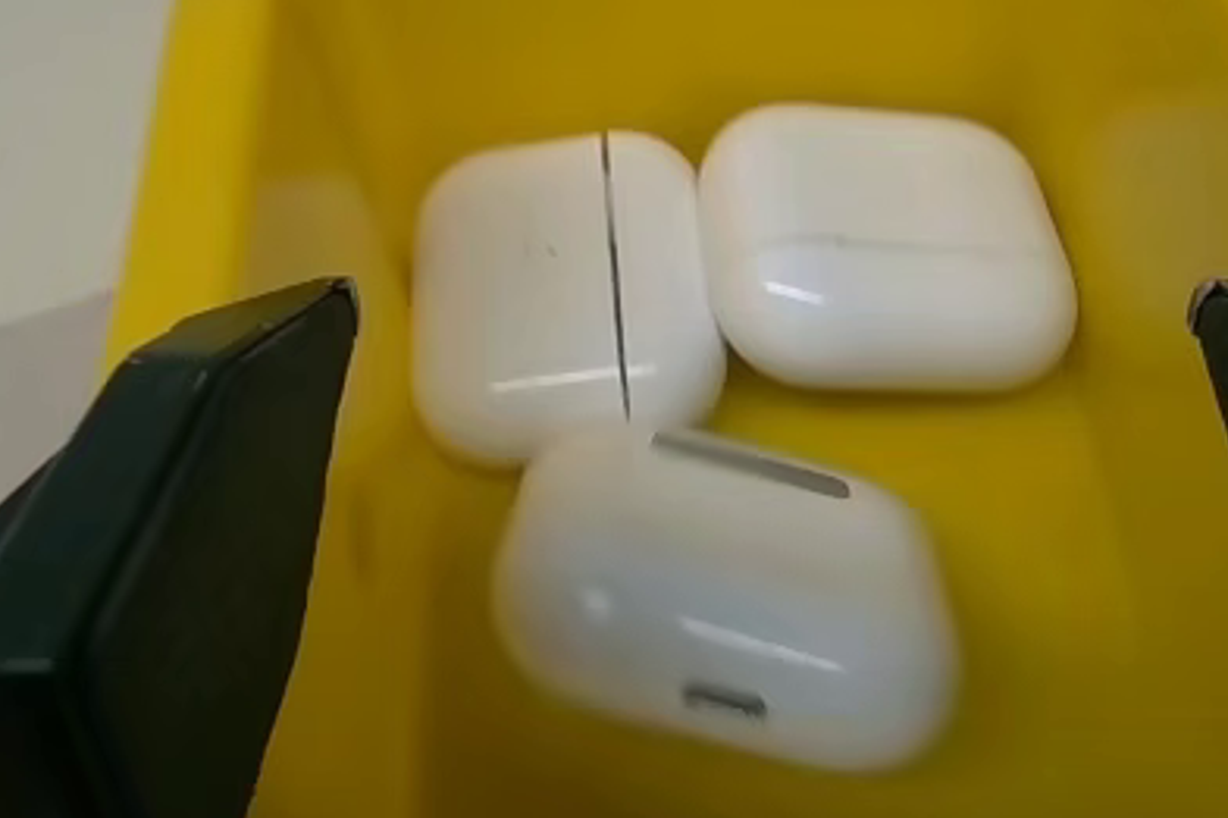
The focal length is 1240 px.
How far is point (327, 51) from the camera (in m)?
0.15
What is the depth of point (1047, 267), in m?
0.16
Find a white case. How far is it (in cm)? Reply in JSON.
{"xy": [728, 597], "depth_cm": 13.5}
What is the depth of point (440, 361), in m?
0.16
